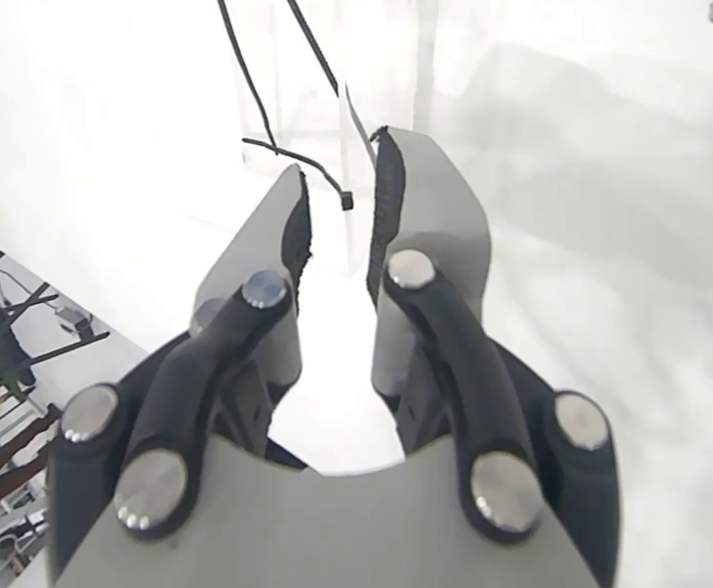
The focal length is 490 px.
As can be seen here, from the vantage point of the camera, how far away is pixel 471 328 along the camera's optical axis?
81 millimetres

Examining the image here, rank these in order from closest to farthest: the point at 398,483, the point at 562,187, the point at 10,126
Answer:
the point at 398,483
the point at 562,187
the point at 10,126

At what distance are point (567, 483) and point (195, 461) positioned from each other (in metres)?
0.051

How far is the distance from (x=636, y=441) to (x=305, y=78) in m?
0.174

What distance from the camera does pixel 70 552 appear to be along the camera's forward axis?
6.8 centimetres

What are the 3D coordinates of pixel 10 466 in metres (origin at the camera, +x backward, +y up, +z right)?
(-4.560, -1.472, -3.107)

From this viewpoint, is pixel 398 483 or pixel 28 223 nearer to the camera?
pixel 398 483

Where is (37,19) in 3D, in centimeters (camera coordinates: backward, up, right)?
(-24.1, 16.5, -19.4)

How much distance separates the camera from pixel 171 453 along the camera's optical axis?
0.068 m

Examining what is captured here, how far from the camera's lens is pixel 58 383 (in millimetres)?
4041

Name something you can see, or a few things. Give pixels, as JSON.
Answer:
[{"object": "faint clear rectangular sheet", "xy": [388, 68]}, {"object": "shorter curved zip tie", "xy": [329, 177]}]

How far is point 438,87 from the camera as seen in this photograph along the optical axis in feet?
0.454

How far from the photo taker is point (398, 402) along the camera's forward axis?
3.76 inches

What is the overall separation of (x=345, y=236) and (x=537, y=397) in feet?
0.427

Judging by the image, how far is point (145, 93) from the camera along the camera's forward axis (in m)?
0.223

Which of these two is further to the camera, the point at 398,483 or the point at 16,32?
the point at 16,32

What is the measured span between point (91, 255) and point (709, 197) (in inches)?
15.74

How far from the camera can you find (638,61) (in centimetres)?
10.7
